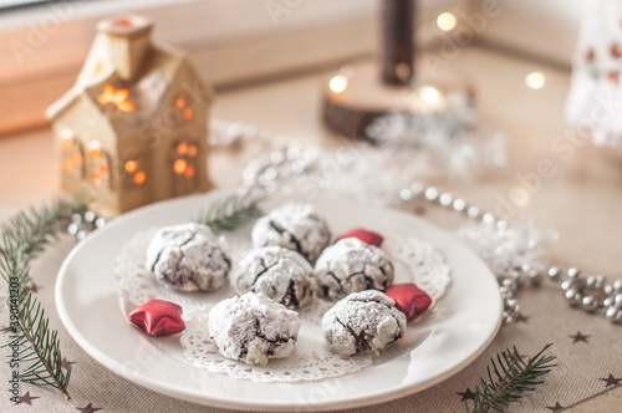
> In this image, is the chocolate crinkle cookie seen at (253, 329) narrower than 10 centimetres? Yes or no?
Yes.
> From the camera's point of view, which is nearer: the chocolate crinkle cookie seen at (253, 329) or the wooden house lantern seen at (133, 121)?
The chocolate crinkle cookie.
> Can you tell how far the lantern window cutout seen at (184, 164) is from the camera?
74.9 centimetres.
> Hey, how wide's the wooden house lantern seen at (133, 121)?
9.9 centimetres.
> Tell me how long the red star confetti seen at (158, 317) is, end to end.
2.7 centimetres.
